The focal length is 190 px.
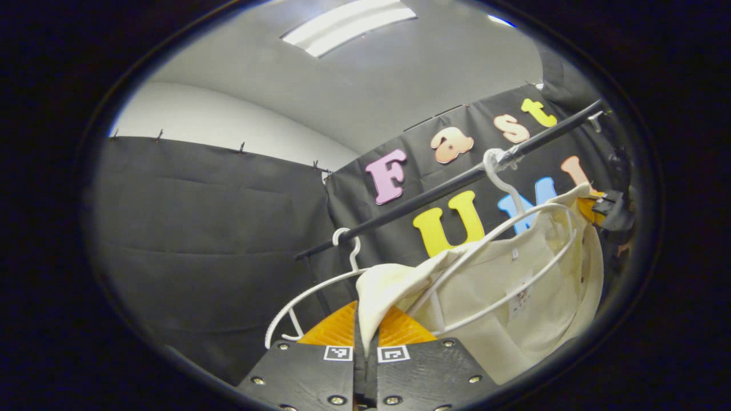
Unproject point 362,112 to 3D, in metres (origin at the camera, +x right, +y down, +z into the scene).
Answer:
(-0.045, -1.488, 2.229)

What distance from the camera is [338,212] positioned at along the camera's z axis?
121.1 cm

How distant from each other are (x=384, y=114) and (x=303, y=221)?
2096 millimetres

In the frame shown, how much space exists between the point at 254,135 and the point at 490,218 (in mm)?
2049

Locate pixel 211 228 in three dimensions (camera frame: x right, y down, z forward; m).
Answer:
(-0.685, 0.105, 0.591)

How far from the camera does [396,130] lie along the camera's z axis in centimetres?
258.0

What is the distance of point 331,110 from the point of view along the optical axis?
2.14 meters

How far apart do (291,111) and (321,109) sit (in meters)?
0.42

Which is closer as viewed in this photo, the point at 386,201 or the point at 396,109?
the point at 386,201

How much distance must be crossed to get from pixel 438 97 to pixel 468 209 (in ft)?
6.74

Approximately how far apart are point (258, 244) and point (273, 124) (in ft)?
5.82

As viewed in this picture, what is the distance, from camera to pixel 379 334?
0.08m

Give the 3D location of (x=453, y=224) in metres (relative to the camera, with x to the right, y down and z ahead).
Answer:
(0.404, 0.089, 0.773)

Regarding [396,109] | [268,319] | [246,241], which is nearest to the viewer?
[268,319]

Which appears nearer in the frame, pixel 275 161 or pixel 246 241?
pixel 246 241

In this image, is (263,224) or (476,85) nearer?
(263,224)

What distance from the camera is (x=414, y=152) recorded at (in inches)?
40.66

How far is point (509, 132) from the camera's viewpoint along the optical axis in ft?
2.23

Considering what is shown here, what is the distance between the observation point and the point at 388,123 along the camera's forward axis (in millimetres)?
2439

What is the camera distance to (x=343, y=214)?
3.885 ft

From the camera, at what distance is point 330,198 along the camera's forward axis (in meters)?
1.32

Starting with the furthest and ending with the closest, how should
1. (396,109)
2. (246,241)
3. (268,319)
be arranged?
(396,109), (246,241), (268,319)

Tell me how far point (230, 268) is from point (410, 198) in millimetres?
961
